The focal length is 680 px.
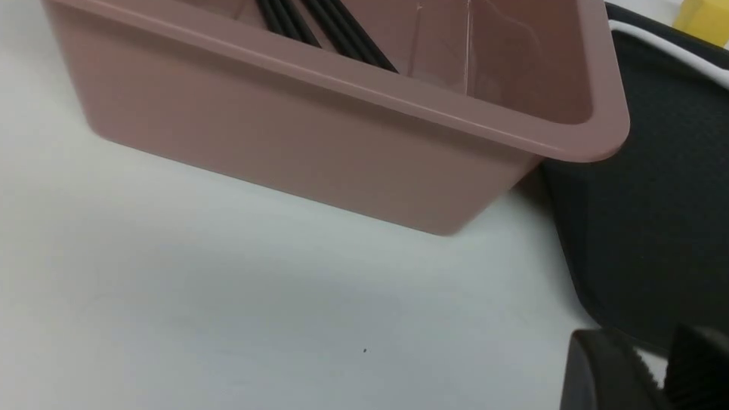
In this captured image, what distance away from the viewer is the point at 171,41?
231 millimetres

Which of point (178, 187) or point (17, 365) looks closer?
point (17, 365)

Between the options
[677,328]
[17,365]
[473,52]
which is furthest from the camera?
[473,52]

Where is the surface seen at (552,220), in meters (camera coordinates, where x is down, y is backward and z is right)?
(0.007, -0.333, 0.092)

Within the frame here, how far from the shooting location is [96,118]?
0.901 ft

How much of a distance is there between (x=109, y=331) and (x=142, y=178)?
0.234ft

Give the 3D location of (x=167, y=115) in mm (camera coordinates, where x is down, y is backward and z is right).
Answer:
(-35, -267, -76)

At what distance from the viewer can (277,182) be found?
0.288 meters

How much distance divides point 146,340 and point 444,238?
0.134m

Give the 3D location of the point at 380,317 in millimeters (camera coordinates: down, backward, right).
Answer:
(44, -265, 6)

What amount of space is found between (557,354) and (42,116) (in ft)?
0.761

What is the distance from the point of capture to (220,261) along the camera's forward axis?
262 mm

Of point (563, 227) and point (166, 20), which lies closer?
point (166, 20)

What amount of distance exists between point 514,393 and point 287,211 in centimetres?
11.7

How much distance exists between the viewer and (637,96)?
415mm

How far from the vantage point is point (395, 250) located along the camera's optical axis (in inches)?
11.44

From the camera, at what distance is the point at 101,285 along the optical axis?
0.793 feet

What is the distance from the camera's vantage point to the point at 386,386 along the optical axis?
0.246m

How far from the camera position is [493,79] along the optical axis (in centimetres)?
36.6

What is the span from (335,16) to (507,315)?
18.6 cm

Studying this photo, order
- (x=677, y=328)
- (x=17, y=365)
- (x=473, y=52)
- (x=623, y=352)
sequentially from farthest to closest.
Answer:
1. (x=473, y=52)
2. (x=677, y=328)
3. (x=17, y=365)
4. (x=623, y=352)

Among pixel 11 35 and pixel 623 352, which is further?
pixel 11 35

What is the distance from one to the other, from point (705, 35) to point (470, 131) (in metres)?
0.357
